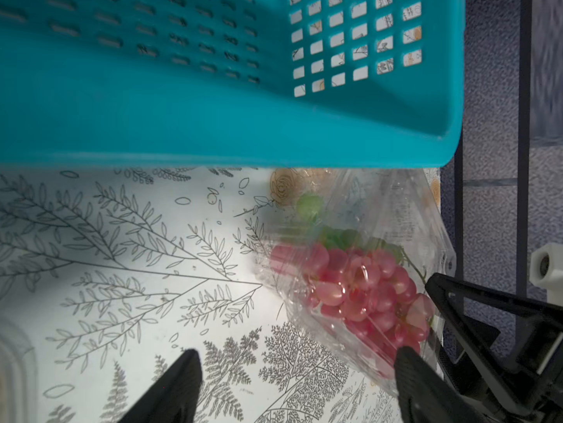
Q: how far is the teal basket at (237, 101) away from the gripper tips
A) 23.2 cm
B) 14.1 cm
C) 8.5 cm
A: C)
